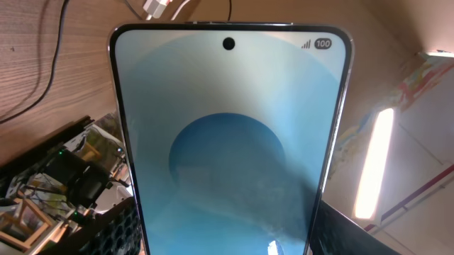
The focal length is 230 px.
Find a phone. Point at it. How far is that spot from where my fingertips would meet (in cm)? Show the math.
Where the fingertips would meet: at (225, 209), depth ≈ 9.5 cm
Phone: at (230, 88), depth ≈ 7.2 cm
Forward = object depth - fingertip depth = 7.2 - 9.5 = -2.3 cm
Right of the fingertips ≈ 0.2 cm
Down from the fingertips ≈ -4.6 cm
Straight-line distance = sqrt(forward^2 + right^2 + down^2) = sqrt((-2.3)^2 + 0.2^2 + (-4.6)^2) = 5.1 cm
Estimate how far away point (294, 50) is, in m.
0.067
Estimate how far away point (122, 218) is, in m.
0.078
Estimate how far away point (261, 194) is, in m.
0.088
